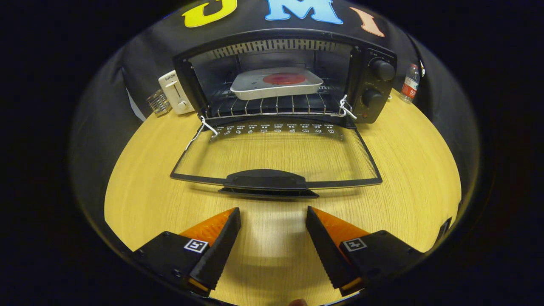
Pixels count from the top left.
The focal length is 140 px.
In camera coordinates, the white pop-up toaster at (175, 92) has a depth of 24 centimeters.
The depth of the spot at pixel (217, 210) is 16 centimeters.
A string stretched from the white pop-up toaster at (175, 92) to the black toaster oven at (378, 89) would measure 42 centimeters.
